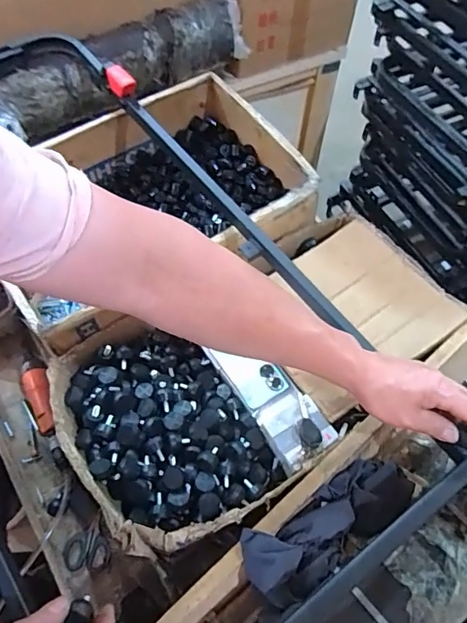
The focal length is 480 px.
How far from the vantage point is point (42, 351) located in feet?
2.845

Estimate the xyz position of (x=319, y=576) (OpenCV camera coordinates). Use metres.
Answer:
(0.095, 0.291, 0.509)

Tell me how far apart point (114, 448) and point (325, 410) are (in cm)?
29.6

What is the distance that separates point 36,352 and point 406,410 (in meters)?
0.665

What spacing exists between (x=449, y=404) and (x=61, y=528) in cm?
60.0

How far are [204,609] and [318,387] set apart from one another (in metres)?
0.326

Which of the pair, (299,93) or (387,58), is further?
(299,93)

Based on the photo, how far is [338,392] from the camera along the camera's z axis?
68.1 centimetres

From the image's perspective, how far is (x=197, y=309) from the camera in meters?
0.434

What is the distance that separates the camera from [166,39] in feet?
3.389

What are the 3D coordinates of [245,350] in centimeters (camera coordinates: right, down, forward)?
(1.2, 3.9, 47.8)

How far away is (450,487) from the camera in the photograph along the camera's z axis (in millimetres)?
515

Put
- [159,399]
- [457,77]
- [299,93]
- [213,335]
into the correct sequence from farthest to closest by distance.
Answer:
1. [299,93]
2. [457,77]
3. [159,399]
4. [213,335]

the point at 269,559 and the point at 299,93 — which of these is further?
the point at 299,93

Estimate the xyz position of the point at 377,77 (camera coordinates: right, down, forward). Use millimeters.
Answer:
(401, -648, 1365)

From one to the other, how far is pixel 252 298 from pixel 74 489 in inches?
19.86

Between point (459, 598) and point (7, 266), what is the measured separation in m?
0.544

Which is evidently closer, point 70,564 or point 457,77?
point 70,564

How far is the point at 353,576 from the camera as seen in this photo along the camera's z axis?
47.5 centimetres

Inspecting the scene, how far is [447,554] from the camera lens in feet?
1.670

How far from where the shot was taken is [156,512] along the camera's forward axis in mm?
595

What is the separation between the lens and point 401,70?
1.342m

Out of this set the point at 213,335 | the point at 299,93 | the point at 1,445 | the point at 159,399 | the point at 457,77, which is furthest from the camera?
the point at 299,93
